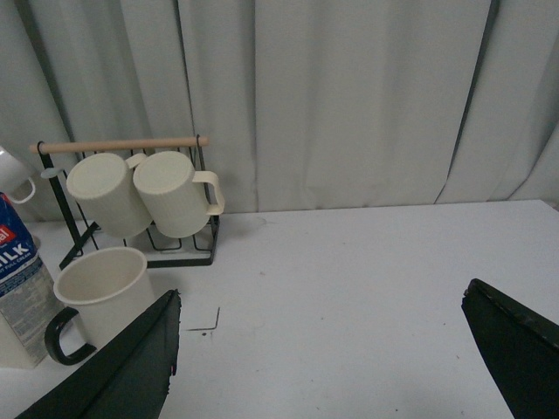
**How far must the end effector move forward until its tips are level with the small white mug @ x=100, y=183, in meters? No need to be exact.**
about 0.31 meters

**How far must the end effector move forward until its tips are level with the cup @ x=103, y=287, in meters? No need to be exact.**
about 0.24 meters

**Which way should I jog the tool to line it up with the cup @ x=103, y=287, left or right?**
left

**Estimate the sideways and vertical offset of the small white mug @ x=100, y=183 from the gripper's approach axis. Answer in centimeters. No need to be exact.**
23 centimeters to the left, 11 centimeters down

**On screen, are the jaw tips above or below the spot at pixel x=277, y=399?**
above

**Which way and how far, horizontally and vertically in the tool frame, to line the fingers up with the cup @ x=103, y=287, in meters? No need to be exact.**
0.23 meters to the left, 0.22 meters down

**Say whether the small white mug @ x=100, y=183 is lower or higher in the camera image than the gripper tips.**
higher

